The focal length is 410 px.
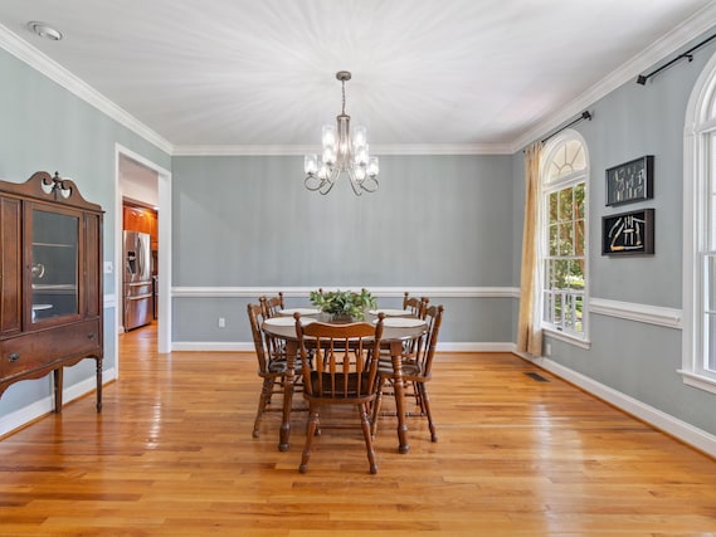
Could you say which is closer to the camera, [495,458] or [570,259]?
[495,458]

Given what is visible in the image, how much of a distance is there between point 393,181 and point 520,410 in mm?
3202

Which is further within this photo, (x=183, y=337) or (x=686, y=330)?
(x=183, y=337)

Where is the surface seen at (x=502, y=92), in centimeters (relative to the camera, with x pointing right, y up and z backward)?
(131, 160, -376)

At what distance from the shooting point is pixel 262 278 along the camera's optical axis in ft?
17.6

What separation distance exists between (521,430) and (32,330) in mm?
3300

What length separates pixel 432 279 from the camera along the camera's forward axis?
545 cm

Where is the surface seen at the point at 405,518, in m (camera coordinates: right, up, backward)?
(0.22, -1.17, -1.92)

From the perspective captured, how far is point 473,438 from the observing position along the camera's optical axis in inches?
111

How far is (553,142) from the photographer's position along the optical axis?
14.8 feet

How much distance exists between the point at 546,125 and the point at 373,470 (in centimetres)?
408

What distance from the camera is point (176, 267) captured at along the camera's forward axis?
533cm

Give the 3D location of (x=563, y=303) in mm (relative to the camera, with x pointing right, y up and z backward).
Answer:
(2180, -375, -4449)

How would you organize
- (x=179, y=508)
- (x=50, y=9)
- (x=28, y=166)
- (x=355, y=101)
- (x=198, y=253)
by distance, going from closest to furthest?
(x=179, y=508), (x=50, y=9), (x=28, y=166), (x=355, y=101), (x=198, y=253)

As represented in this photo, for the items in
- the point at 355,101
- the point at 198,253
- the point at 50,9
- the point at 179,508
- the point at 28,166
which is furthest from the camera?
the point at 198,253

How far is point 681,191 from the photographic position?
2.86 metres

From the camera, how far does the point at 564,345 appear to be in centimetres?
431

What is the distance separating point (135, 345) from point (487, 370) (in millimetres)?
4846

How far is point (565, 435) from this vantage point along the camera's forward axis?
289cm

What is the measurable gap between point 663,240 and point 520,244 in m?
2.35

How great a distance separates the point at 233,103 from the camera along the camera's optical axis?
3.89 m

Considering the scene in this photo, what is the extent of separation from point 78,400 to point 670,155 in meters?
5.02

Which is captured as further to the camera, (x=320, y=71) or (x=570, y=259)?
(x=570, y=259)
